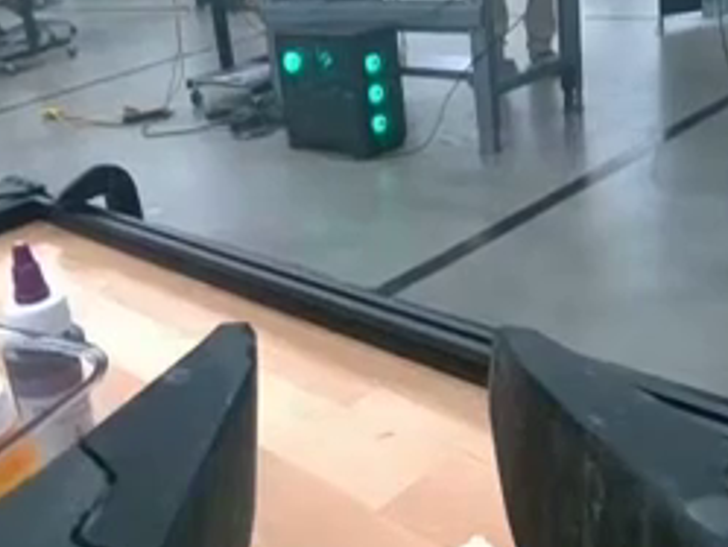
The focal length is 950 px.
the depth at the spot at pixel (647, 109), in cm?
About 367.7 cm.
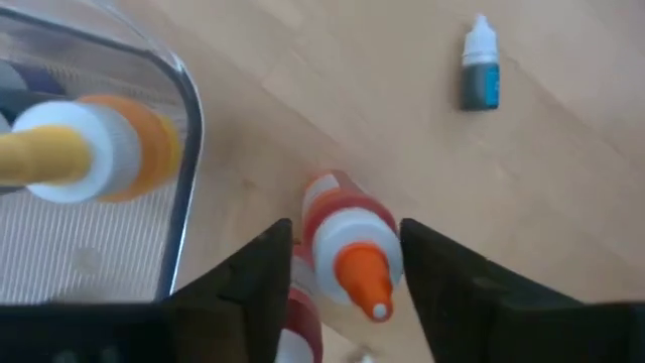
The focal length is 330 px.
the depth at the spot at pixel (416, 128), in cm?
About 18.2 cm.
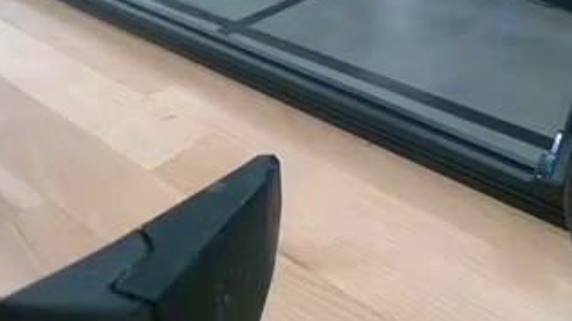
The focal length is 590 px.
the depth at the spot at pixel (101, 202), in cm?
About 32.0 cm.
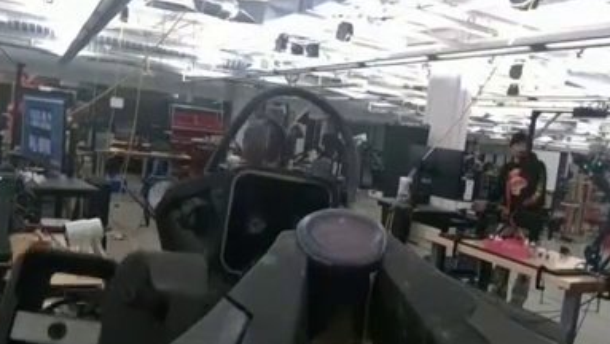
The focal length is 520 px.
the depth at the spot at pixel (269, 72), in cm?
About 574.8 cm.
